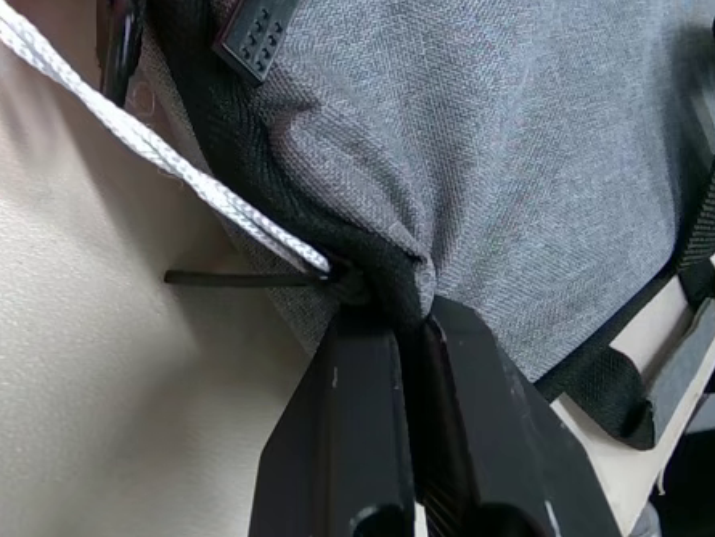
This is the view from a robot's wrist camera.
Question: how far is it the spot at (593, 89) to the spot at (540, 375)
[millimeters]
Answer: 62 mm

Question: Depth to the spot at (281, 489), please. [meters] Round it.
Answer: 0.06 m

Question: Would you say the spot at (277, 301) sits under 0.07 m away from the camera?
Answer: No

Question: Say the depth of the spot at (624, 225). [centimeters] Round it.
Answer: 14 cm

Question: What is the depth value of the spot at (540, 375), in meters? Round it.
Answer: 0.13 m

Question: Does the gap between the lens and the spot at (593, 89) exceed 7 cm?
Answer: Yes

